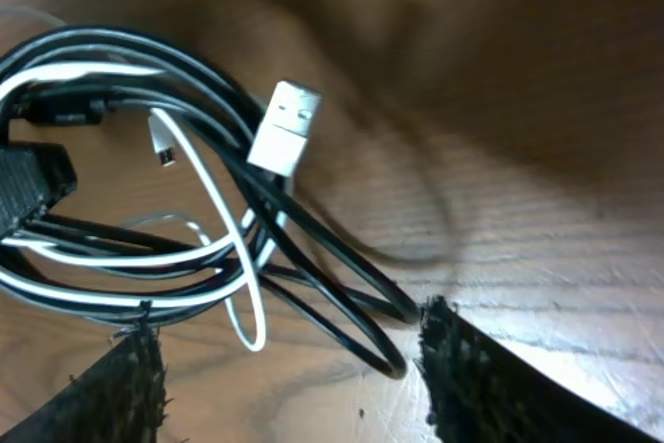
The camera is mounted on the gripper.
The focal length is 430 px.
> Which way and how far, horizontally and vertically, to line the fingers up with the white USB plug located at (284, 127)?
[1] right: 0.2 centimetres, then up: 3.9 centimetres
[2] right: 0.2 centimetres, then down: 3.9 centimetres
[1]
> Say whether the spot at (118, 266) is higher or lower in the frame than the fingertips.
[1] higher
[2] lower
[1]
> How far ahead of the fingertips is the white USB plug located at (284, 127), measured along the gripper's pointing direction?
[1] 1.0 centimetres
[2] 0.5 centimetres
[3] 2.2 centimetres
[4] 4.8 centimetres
[4]
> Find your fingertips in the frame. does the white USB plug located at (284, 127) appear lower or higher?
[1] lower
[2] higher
[2]
